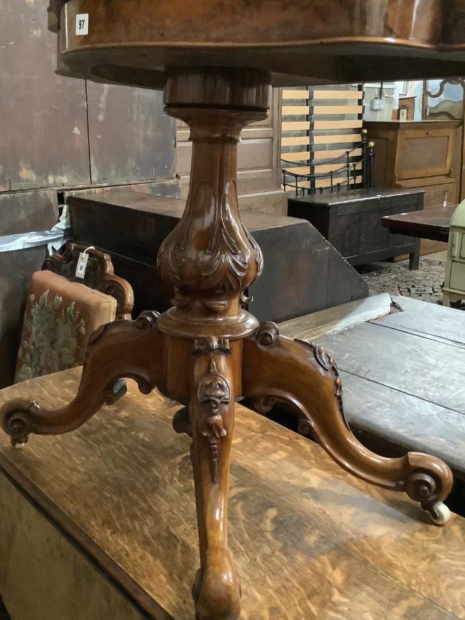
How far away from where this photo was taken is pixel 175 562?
2.47ft

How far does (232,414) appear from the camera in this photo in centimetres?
74

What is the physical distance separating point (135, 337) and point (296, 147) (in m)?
4.13

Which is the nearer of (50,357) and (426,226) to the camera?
(50,357)

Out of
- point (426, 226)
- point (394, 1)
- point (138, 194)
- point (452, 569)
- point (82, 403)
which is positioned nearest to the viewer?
point (394, 1)

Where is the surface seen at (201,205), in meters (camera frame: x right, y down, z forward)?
(-0.04, -0.13, 0.76)

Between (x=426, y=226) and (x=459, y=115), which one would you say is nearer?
(x=426, y=226)

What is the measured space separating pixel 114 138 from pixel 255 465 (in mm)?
1388

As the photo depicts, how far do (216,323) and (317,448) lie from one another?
374mm

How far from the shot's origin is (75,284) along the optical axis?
1629 millimetres

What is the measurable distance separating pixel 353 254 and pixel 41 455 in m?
3.39

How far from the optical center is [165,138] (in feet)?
7.03

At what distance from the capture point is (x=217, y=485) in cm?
71

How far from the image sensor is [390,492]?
0.92m

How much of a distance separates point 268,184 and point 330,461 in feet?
10.3

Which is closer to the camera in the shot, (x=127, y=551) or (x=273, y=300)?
(x=127, y=551)

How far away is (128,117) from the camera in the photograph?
2.03 m

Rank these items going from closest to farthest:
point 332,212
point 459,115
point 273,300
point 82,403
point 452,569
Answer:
point 452,569 < point 82,403 < point 273,300 < point 332,212 < point 459,115

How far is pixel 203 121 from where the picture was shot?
2.43 feet

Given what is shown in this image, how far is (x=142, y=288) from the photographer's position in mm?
1721

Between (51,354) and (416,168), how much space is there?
4095 millimetres

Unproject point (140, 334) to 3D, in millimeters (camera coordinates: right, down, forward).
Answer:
(-130, 35, 860)

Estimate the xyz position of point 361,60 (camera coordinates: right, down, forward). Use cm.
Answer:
(17, -32, 78)
